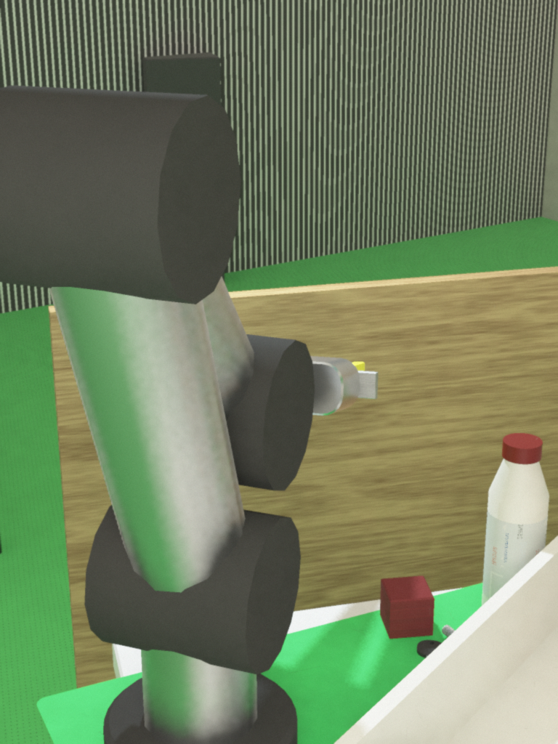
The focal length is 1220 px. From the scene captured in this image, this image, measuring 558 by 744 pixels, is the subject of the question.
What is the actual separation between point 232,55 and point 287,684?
326.5 cm

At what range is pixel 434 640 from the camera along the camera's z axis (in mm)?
937

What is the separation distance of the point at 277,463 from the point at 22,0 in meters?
3.039

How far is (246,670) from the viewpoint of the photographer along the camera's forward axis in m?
0.734

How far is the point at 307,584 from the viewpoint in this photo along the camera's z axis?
55.08 inches

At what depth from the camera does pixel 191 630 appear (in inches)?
28.28

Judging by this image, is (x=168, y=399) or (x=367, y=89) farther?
(x=367, y=89)

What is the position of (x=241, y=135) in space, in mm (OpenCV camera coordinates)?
(-123, -777, 4013)

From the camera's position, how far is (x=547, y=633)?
0.938 metres

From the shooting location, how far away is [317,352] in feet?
4.269

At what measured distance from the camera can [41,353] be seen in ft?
11.159

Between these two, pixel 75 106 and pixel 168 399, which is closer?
pixel 75 106

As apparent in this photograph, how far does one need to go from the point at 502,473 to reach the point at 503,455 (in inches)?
0.57

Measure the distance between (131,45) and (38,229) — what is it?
330.8cm

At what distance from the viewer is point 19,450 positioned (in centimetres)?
279.5

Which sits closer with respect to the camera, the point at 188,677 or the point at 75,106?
the point at 75,106

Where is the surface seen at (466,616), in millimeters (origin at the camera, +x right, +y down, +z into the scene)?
(150, 195, 974)

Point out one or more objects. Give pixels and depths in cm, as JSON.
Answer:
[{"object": "bottle", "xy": [515, 512], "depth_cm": 93.1}]
